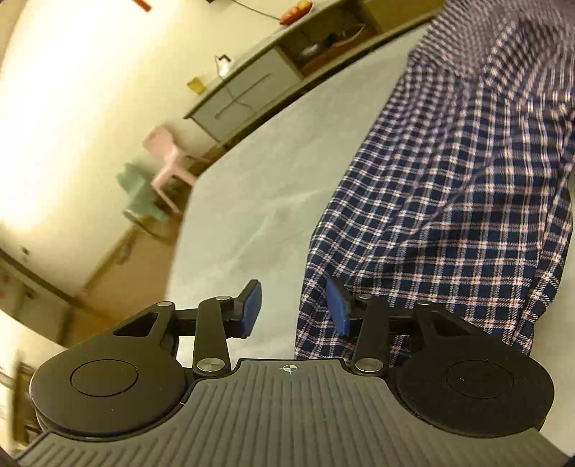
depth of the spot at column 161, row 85 1.518 metres
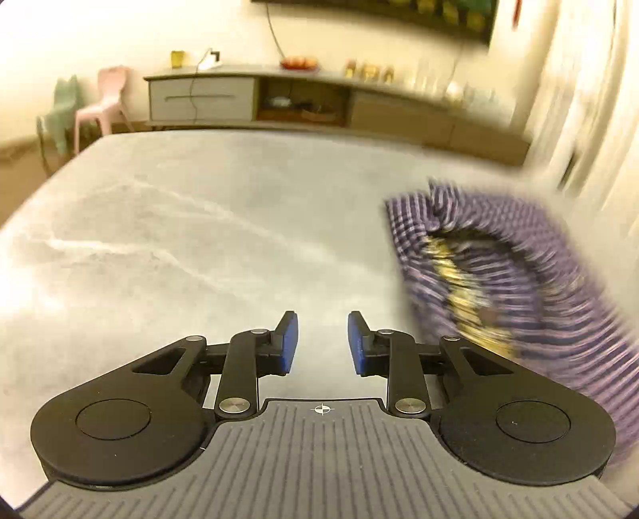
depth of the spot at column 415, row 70 1.558 metres
